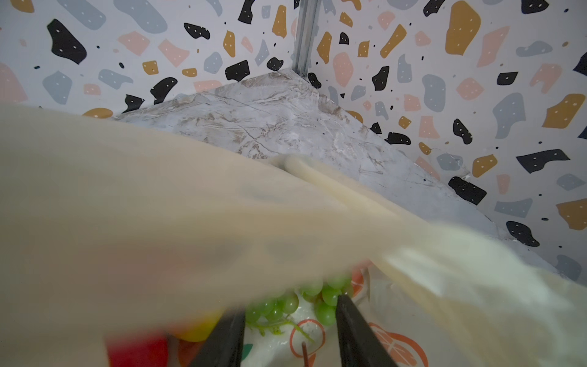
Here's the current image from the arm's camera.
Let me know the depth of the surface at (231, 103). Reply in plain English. Roughly 36.8 cm.
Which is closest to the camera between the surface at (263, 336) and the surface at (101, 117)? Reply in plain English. The surface at (263, 336) is nearer.
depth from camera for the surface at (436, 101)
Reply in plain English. Somewhere near 35.1 cm.
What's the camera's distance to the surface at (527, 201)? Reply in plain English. Close to 31.8 cm.
